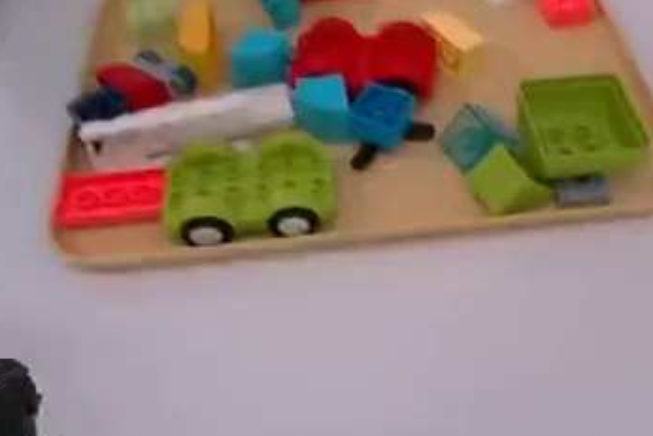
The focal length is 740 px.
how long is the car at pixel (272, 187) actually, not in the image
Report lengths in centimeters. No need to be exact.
Roughly 9 cm at its longest.
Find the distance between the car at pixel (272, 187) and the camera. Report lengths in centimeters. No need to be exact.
About 42 cm.
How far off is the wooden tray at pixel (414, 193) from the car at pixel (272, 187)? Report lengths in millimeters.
About 85 mm.
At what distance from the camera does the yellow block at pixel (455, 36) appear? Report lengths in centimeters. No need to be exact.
Close to 50 cm.
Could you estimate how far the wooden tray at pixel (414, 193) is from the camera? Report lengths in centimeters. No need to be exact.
About 44 cm from the camera.
